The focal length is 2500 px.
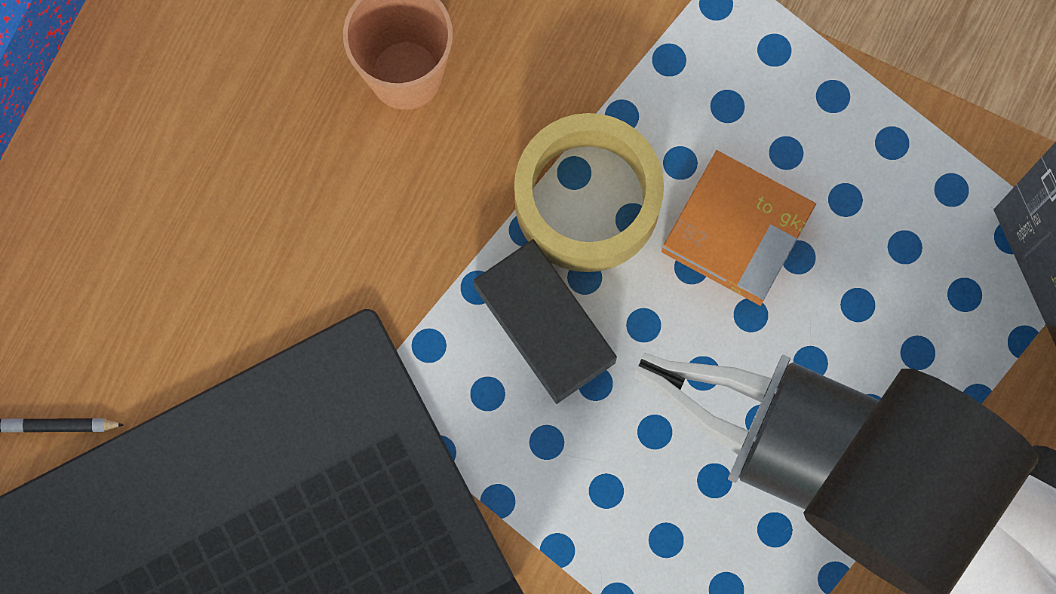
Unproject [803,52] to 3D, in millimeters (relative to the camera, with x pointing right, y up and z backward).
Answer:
(191, 169, -1729)

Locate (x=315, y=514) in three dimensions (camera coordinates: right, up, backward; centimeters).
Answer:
(-14.1, -14.5, -166.4)

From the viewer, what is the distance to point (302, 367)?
1.681 metres

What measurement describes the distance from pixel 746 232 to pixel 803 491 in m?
0.221

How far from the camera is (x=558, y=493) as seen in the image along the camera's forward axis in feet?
5.509

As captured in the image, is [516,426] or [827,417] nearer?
[827,417]

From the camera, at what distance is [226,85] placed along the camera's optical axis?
5.662 ft

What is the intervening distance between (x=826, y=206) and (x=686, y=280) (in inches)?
4.30

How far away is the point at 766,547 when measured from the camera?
1673mm

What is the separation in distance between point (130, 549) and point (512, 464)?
260 mm

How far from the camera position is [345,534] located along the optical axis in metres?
1.662

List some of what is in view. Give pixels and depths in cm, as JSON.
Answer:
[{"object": "cup", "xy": [399, 48], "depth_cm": 172.6}, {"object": "pen", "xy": [57, 425], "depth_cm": 167.8}]

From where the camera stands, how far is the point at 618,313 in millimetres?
1699

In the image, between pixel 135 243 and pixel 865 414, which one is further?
pixel 135 243

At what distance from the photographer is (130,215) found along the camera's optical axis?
5.613 ft

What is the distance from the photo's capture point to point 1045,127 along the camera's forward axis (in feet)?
7.796

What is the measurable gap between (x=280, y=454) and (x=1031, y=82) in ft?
3.312

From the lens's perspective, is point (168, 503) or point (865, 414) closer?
point (865, 414)
